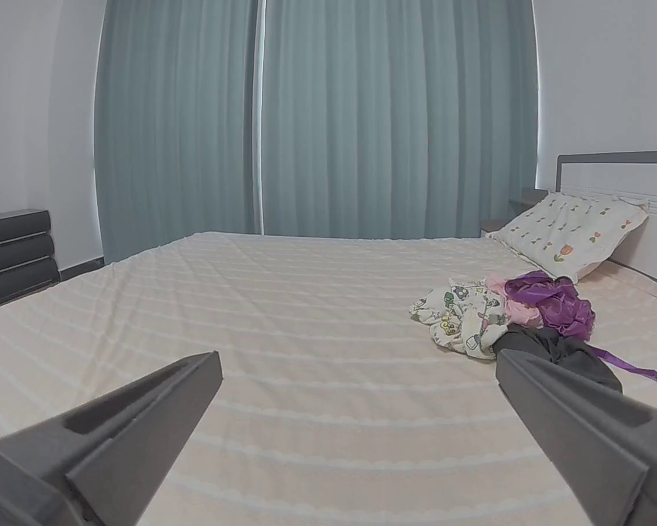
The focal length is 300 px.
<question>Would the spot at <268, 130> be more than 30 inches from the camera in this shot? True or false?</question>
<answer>true</answer>
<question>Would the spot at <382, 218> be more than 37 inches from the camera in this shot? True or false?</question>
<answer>true</answer>
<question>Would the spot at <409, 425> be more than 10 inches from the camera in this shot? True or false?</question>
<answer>true</answer>
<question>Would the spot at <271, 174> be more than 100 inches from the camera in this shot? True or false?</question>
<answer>false</answer>
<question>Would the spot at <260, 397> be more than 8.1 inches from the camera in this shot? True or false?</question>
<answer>true</answer>
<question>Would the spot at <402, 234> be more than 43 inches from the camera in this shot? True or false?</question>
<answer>true</answer>
